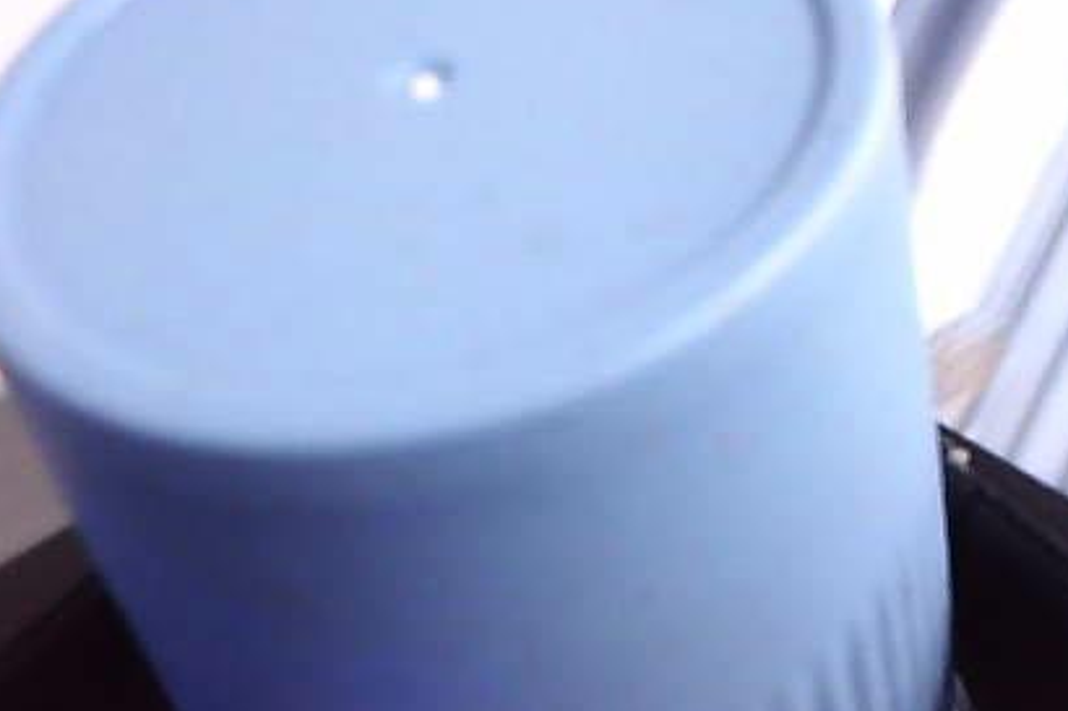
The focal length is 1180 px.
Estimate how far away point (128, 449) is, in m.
0.065
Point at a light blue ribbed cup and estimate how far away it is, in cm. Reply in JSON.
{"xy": [433, 230], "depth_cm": 7.0}
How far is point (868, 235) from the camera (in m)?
0.071
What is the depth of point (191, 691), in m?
0.083
